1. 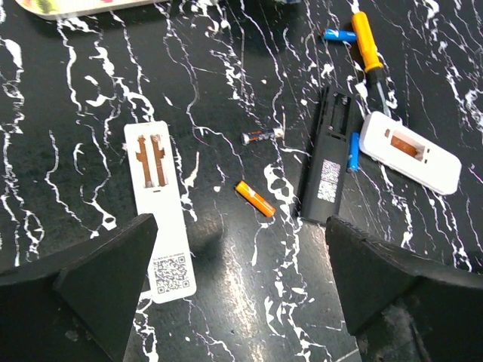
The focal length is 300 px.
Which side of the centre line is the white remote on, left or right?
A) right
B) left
A
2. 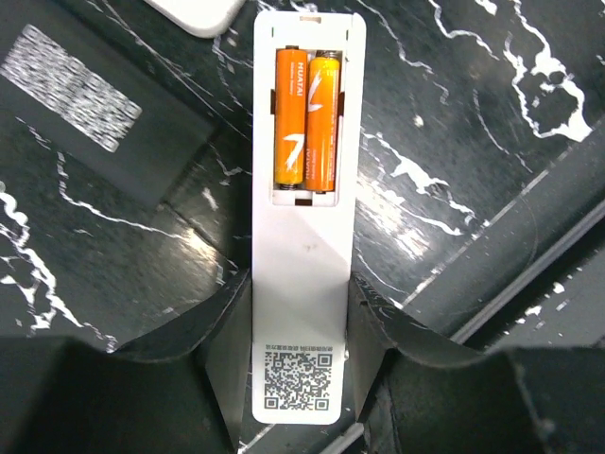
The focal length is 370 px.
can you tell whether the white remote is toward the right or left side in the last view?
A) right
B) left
B
